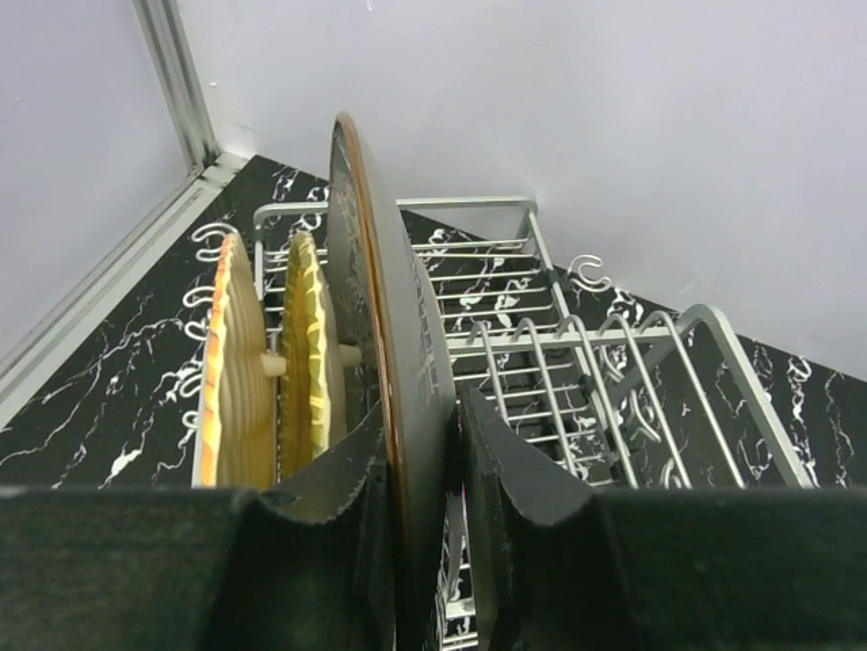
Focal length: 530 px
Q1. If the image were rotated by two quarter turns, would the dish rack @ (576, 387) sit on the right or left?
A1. Left.

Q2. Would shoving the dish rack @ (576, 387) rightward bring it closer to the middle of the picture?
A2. No.

